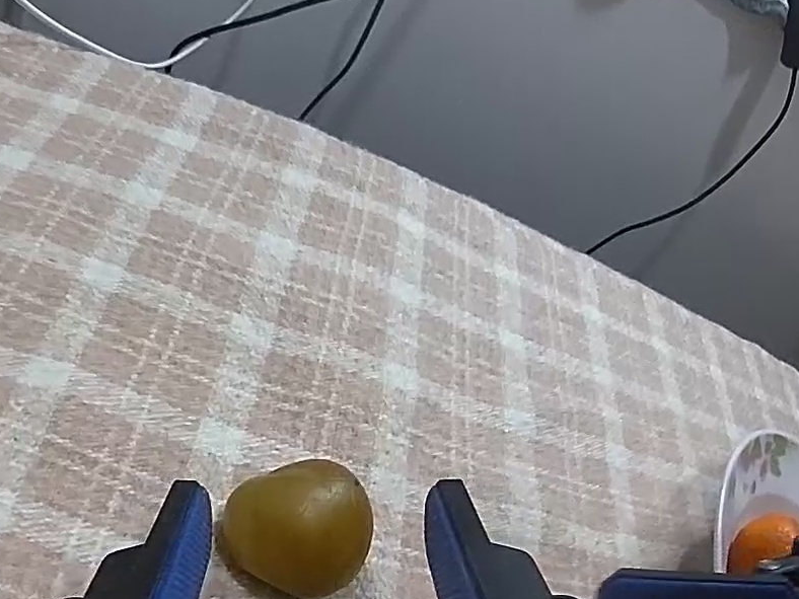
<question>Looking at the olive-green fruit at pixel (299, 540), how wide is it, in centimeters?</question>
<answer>About 3.5 cm.</answer>
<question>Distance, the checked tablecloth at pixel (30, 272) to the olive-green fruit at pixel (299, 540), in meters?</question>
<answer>About 0.106 m.</answer>
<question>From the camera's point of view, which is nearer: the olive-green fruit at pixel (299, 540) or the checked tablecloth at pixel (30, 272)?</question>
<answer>The olive-green fruit.</answer>
